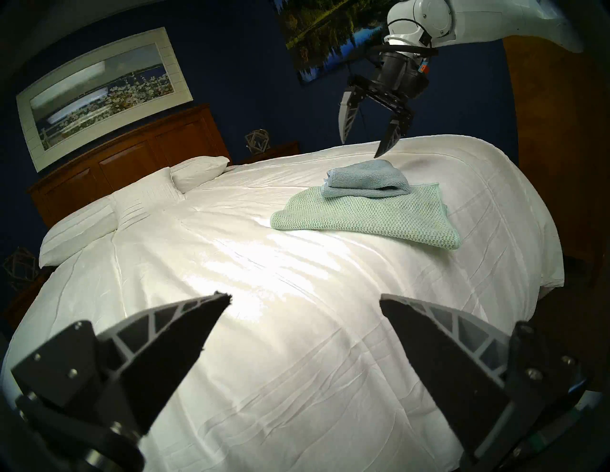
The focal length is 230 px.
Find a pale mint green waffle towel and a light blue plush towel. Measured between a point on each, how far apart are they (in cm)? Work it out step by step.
Pale mint green waffle towel: pixel (414, 217), depth ~ 32.0 cm
Light blue plush towel: pixel (373, 179), depth ~ 37.5 cm
Offset across the image ~ 7.7 cm
Depth offset = 37.5 - 32.0 = 5.5 cm
Distance = sqrt(offset across the image**2 + depth offset**2) = sqrt(7.7**2 + 5.5**2) = 9.5 cm
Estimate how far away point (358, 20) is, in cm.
114.5
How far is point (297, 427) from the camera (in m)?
0.175
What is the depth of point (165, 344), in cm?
6.9
